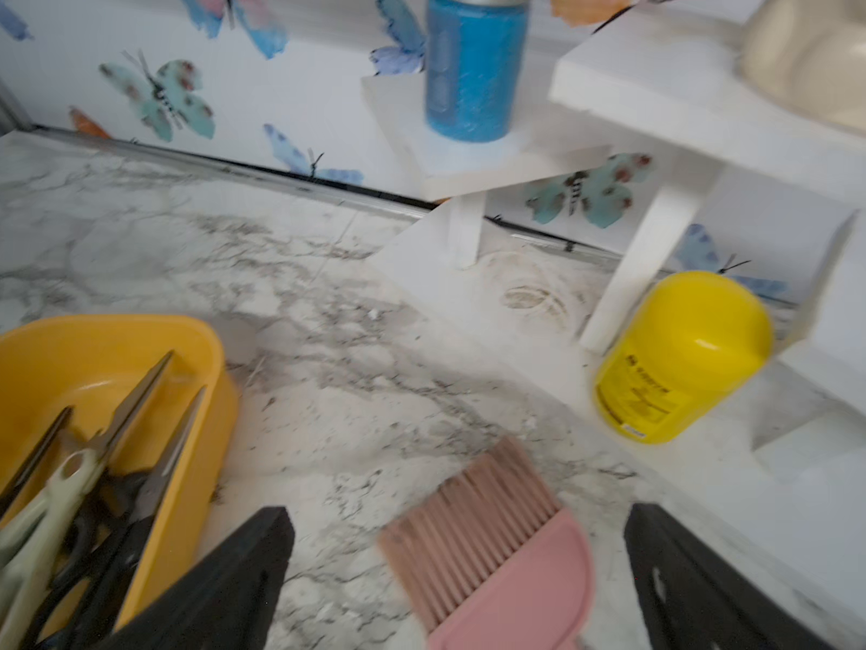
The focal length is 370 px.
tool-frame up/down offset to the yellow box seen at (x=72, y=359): down: 0.060 m
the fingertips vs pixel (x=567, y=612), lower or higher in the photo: higher
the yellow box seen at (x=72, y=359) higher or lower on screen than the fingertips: higher
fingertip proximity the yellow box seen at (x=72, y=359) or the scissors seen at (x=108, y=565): scissors
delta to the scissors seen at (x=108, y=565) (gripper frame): left: 0.199 m, down: 0.126 m, forward: 0.068 m
